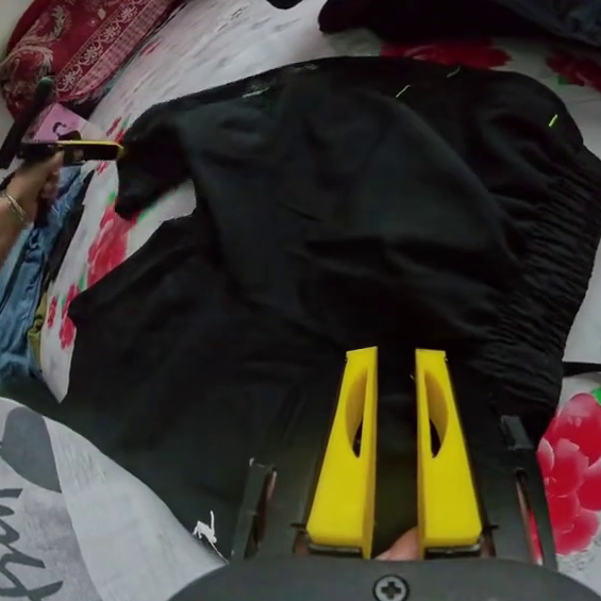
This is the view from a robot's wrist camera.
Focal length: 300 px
farther of the spot at column 337, row 599 and the spot at column 588, row 393	The spot at column 588, row 393
range the spot at column 588, row 393 to the spot at column 593, row 498	7.0 centimeters
nearer of the spot at column 450, row 505 and the spot at column 564, row 481	The spot at column 450, row 505
the spot at column 590, row 580 distance to camera	6.8 centimeters
estimated depth of the spot at column 599, row 567	6.8 centimeters
